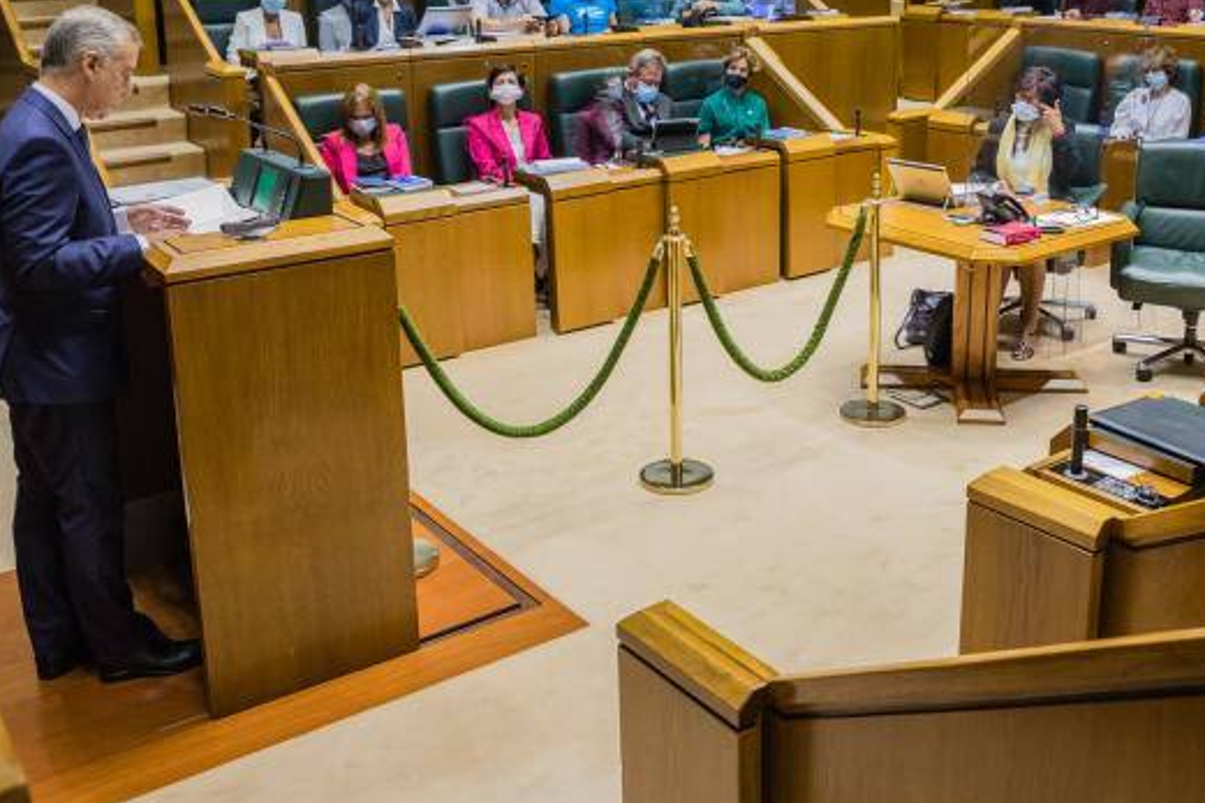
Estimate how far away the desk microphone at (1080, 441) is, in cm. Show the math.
Opposite edges: (1080, 404), (1078, 478)
Physical span across the view ≈ 14.2 cm
Apparent span = sqrt((1080 - 1078)^2 + (478 - 404)^2) = 74 px
Focal length ≈ 1330 px
Depth = focal length * physical span / apparent span = 1330 * 14.2 / 74 = 255.2 cm
